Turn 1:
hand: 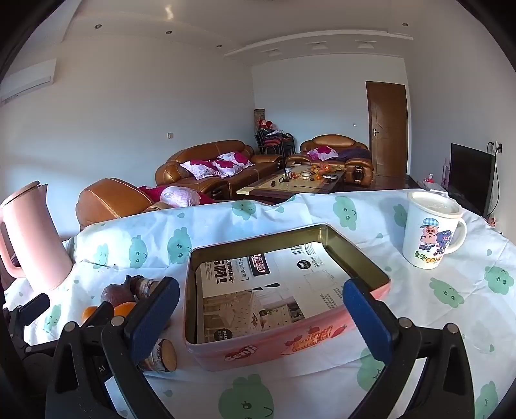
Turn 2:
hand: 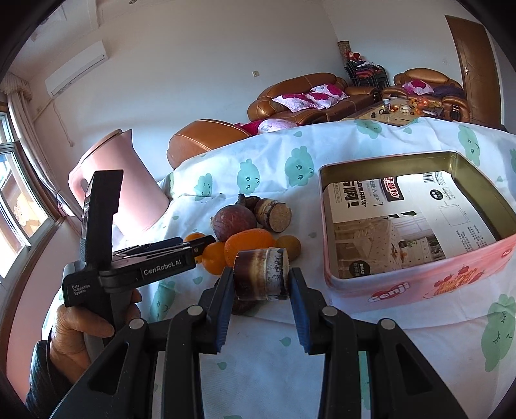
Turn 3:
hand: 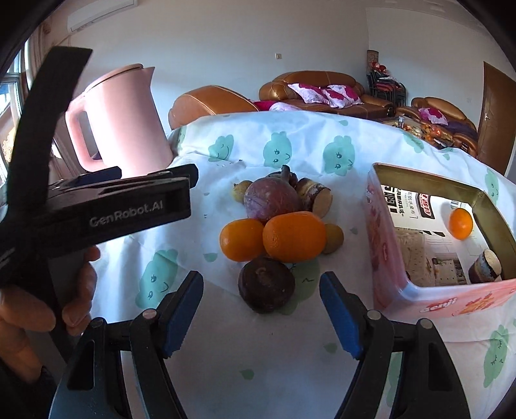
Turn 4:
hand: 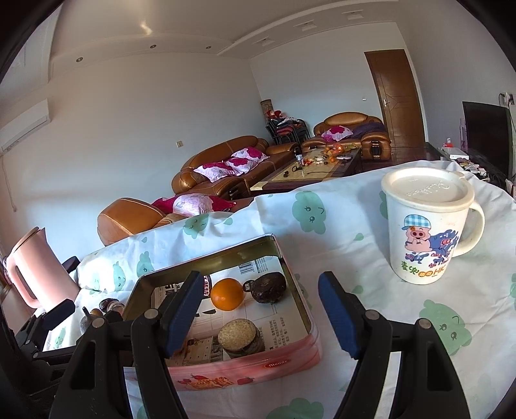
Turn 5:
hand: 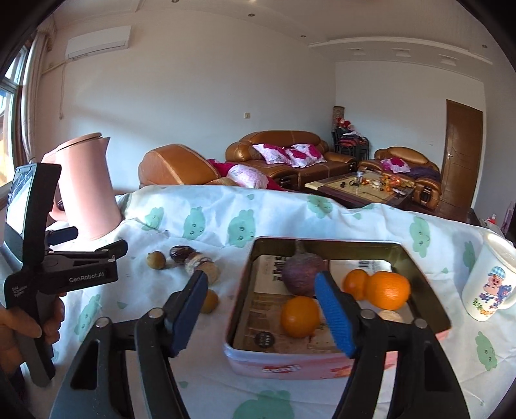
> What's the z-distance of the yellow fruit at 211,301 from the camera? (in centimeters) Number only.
19
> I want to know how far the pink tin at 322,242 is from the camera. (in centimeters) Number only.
23
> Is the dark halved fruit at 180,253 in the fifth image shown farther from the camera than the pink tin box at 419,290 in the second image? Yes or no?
yes
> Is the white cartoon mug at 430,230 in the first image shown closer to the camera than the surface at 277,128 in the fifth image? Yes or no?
yes
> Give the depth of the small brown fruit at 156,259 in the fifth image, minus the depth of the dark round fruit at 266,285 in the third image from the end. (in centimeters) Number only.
12
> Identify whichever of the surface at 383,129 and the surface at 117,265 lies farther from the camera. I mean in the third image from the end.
surface at 383,129
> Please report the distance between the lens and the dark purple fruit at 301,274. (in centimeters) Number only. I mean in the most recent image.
19
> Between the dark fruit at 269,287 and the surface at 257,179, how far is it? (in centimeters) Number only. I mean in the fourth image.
238
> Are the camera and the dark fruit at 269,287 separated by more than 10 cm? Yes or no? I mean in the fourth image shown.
yes
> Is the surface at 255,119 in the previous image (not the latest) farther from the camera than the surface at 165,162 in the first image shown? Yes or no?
yes
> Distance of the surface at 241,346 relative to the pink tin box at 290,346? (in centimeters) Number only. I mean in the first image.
5
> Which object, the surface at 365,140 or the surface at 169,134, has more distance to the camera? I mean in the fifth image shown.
surface at 365,140
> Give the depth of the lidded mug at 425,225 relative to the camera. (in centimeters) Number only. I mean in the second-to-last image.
12
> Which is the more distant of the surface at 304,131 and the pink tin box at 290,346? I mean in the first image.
surface at 304,131
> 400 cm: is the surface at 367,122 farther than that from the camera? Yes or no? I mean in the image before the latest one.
no
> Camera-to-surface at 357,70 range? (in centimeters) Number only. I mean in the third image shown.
266
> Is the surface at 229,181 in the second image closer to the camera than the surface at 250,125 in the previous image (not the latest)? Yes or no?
yes
